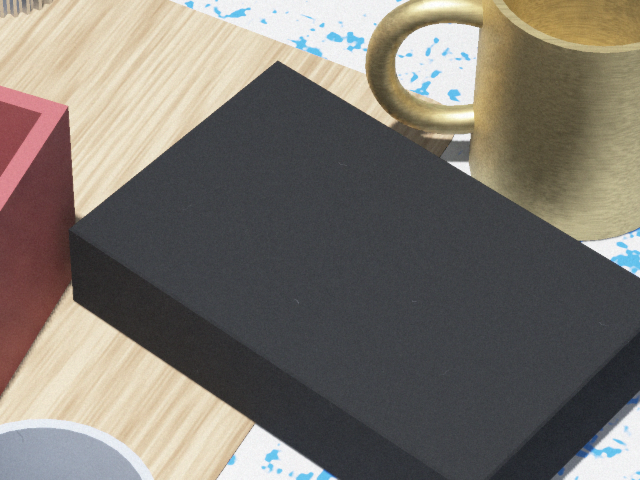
Question: distance camera the spot at (489, 307)
Give it in centimetres. Return JSON.
Answer: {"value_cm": 90}

Question: What depth would a depth sensor at the camera report for the mug at (537, 103), in centimetres? Return JSON.
Answer: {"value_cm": 93}

Question: Please report the distance between the lens and the spot at (210, 68). Give it in centimetres. Return JSON.
Answer: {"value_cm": 102}

